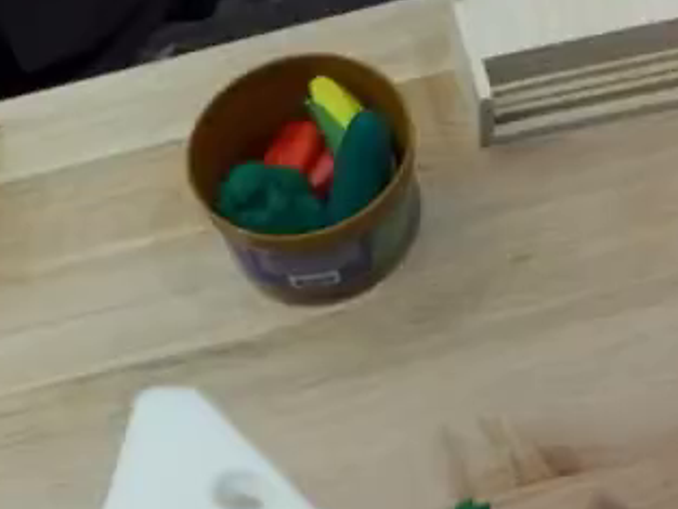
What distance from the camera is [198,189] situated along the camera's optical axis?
1.558 ft

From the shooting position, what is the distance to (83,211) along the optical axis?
0.599 meters

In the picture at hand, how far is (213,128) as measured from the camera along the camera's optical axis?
1.663ft

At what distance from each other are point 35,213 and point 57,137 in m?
0.073

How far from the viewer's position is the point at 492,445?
463 mm

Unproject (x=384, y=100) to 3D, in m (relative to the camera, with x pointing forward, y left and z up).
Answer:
(0.497, -0.028, 0.095)

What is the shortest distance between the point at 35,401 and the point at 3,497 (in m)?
0.064

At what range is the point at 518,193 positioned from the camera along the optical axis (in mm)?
550

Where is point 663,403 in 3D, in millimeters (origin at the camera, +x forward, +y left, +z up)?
(461, -192, -89)

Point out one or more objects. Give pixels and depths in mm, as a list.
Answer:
- holder [598,31]: 544 mm

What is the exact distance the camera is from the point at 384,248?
494 mm

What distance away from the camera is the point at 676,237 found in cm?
51.5

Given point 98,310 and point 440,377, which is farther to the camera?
point 98,310

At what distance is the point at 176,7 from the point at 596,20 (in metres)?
0.918

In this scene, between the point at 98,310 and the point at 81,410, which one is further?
the point at 98,310

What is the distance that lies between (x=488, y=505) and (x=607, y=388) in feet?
0.355

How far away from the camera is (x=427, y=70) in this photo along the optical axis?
61.9 centimetres
